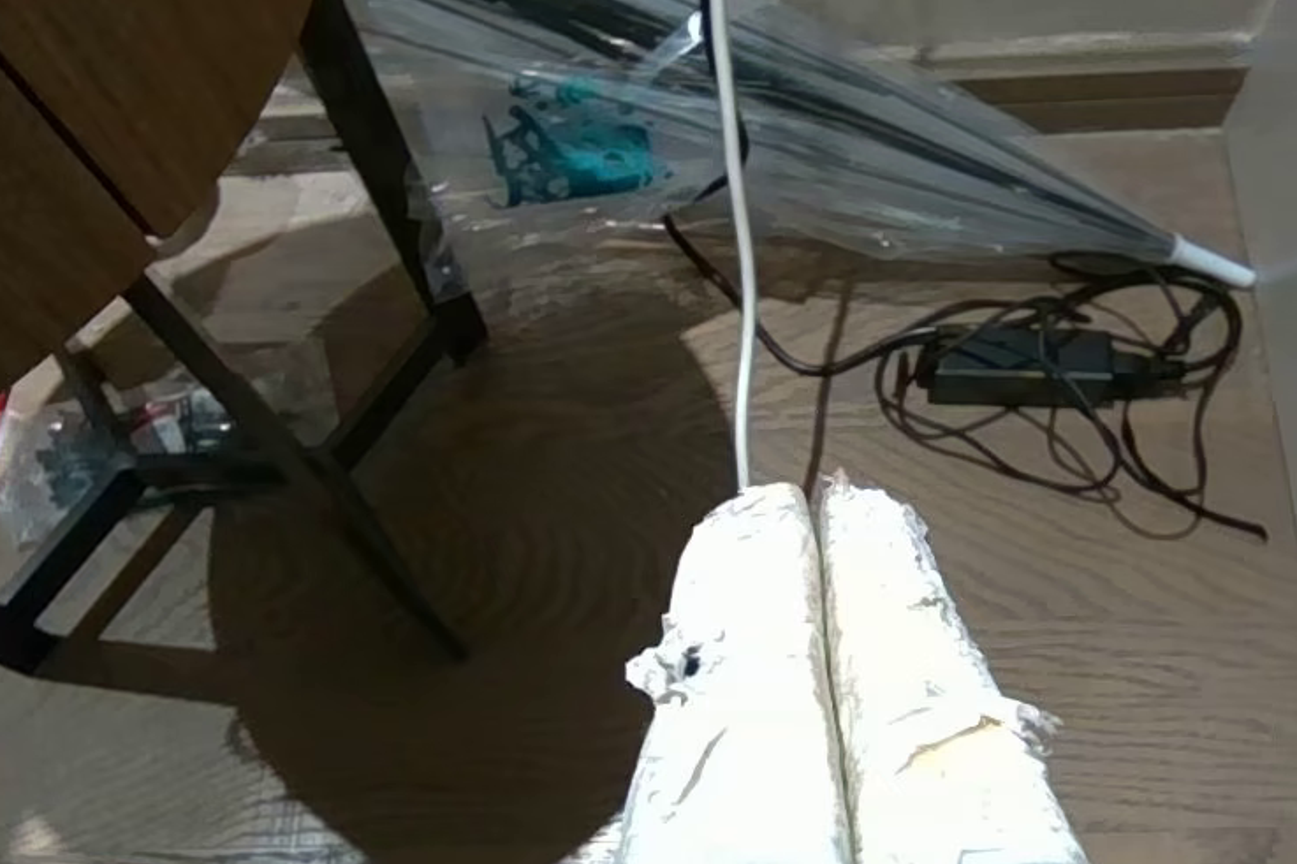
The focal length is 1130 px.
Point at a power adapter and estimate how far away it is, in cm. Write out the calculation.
Location: (995, 370)
Edges: (923, 366), (1169, 366)
Size in pixels = 1169 − 923 = 246 px
Actual size ≈ 15.7 cm
Depth = focal length × actual size / size in pixels = 1130 × 15.7 / 246 = 72.1 cm
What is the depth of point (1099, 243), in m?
0.722
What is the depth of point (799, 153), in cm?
67.2
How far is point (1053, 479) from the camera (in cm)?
69.8
